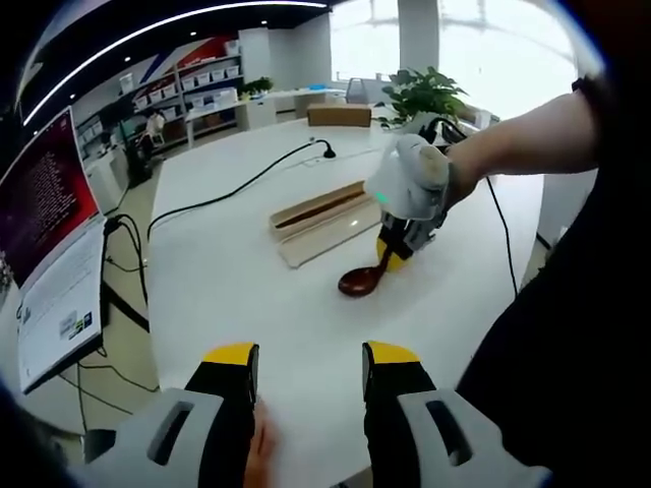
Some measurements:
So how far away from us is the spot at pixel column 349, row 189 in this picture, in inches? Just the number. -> 17.4
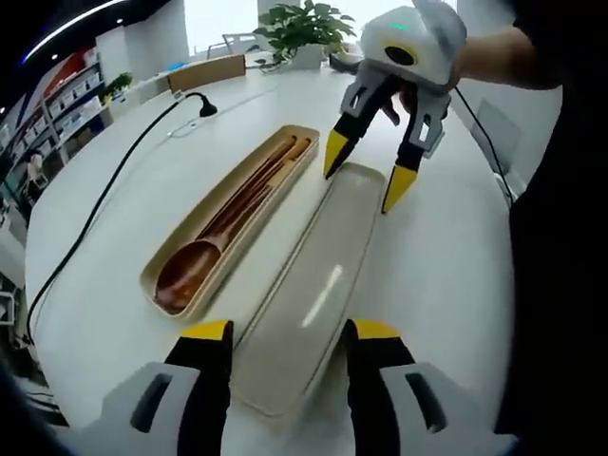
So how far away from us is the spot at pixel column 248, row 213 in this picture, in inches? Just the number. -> 6.4
